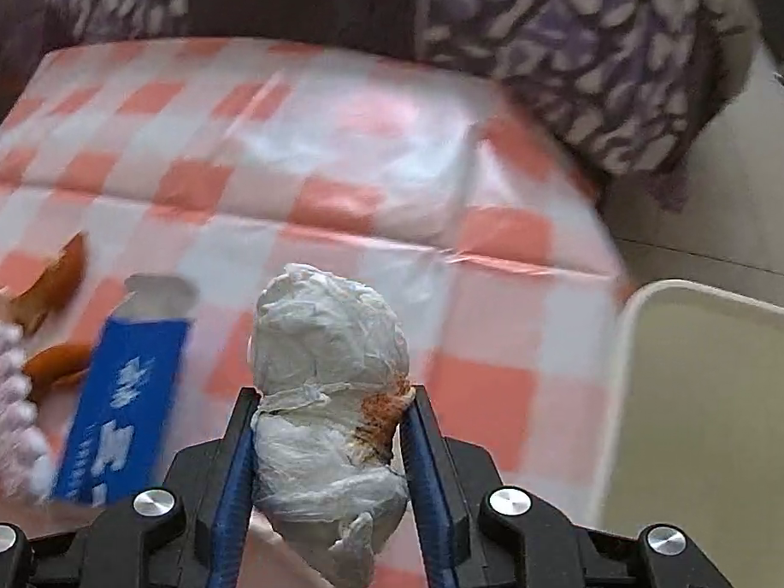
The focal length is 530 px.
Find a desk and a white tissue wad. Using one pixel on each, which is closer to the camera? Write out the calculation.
Desk: pixel (379, 196), depth: about 34.7 cm
White tissue wad: pixel (327, 392), depth: about 10.5 cm
Depths: 10.5 < 34.7
Closer to the camera: white tissue wad
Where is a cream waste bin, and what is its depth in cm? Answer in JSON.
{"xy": [755, 401], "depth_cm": 23.1}
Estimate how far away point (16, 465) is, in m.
0.21
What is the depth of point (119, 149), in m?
0.42
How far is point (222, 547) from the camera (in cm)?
7.2
